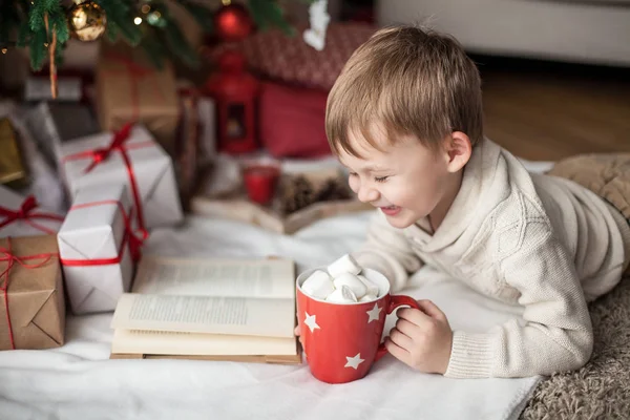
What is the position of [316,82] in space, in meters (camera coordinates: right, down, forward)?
(0.00, -0.36, 1.84)

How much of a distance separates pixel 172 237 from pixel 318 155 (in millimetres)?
563

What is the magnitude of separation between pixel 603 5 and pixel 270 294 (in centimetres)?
159

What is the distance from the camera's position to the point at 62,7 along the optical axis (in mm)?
1067

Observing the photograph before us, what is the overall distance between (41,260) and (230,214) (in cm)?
49

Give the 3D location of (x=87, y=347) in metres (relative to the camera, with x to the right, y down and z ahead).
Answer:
(-0.33, 0.20, 0.96)

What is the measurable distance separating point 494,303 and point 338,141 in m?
0.40

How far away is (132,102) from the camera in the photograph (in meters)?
1.46

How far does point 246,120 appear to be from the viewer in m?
1.79

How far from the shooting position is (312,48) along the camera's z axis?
1.84 metres

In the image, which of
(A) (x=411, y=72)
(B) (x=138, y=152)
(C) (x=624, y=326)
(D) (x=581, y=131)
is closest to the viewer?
(A) (x=411, y=72)

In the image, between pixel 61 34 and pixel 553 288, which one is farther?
pixel 61 34

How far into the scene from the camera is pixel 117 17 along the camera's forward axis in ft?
3.74

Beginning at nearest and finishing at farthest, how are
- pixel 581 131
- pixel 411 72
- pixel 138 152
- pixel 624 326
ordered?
1. pixel 411 72
2. pixel 624 326
3. pixel 138 152
4. pixel 581 131

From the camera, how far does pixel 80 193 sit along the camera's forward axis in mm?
1129

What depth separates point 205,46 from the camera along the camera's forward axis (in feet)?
6.85

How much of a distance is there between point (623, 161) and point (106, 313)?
2.98ft

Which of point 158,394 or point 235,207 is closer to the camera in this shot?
point 158,394

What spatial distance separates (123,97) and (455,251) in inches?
35.0

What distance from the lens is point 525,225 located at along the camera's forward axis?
2.84 feet

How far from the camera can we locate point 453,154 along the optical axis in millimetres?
861

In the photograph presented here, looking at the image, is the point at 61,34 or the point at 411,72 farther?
the point at 61,34

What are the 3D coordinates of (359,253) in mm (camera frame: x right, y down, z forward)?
(75, 73, 1092)
